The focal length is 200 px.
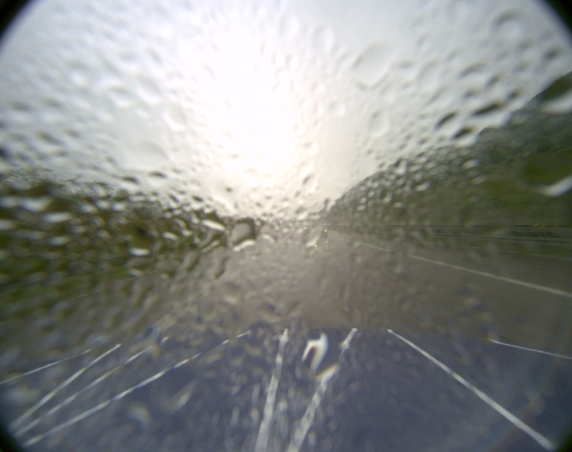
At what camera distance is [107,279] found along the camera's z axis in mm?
8161

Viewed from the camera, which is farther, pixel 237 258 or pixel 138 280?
pixel 237 258

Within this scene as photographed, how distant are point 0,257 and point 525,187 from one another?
203ft

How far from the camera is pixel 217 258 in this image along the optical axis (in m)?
10.9

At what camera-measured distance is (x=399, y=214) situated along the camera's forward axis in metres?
71.8

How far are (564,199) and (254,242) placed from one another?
4063cm

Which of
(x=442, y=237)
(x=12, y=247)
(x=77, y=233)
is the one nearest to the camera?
(x=12, y=247)

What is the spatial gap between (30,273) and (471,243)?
2080 cm

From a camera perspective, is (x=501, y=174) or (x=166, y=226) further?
(x=501, y=174)

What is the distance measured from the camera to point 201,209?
33.2 meters

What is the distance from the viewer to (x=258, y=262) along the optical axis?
887 cm

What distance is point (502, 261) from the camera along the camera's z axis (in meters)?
9.83

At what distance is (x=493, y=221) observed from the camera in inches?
1272

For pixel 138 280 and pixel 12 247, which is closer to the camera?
pixel 138 280

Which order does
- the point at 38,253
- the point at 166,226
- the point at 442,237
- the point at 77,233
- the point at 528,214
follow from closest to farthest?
the point at 38,253 < the point at 77,233 < the point at 442,237 < the point at 166,226 < the point at 528,214

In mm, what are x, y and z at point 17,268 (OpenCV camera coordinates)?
(-9572, 1436, 7137)

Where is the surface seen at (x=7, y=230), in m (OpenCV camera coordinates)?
(-11.67, 0.12, 8.38)

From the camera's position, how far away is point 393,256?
10.2m

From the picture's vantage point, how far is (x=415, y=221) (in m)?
54.3

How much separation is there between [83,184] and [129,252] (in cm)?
819

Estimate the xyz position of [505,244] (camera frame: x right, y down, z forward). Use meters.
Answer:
(10.39, 0.79, 9.57)

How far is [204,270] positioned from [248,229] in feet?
131

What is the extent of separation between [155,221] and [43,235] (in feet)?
31.6
